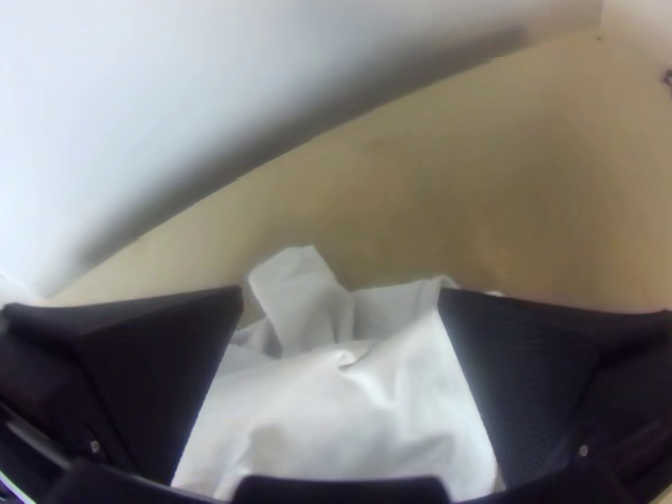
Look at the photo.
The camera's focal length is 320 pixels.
Input: What's the z-distance of the surface at x=200, y=336 from the camera?
Output: ~7.9 cm
Input: Less than 43 cm between the lens and the surface at x=348, y=238? Return a boolean.
Output: True
Input: checking depth order, the surface at x=506, y=129 or the surface at x=198, y=269 nearer the camera?
Output: The surface at x=506, y=129
Input: Which one is more distant from the lens: the surface at x=179, y=220 or the surface at x=376, y=294?
Output: The surface at x=179, y=220
Input: What's the z-distance of the surface at x=329, y=307 from the camera?
Output: ~18.9 cm
